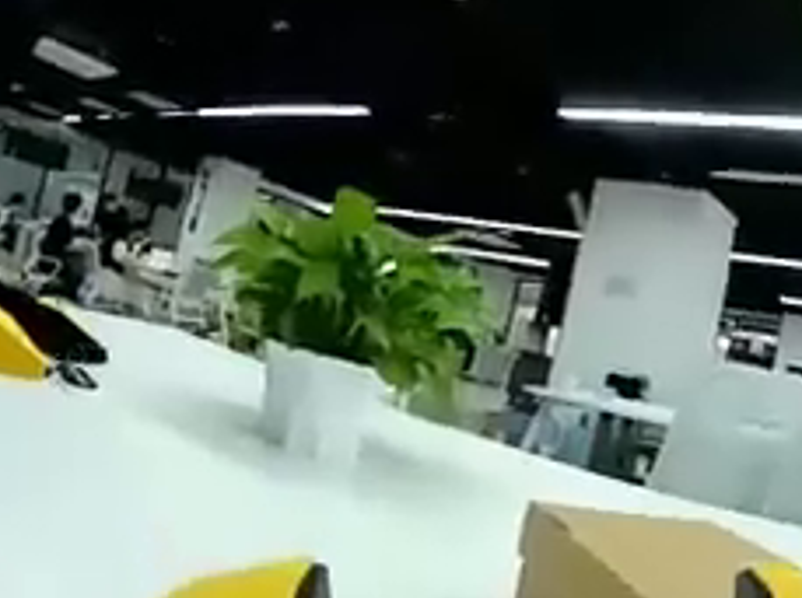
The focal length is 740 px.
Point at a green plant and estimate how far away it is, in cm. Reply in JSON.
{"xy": [351, 288], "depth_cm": 85.5}
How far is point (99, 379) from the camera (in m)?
0.938
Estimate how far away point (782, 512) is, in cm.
111.8
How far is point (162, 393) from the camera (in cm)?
99.9
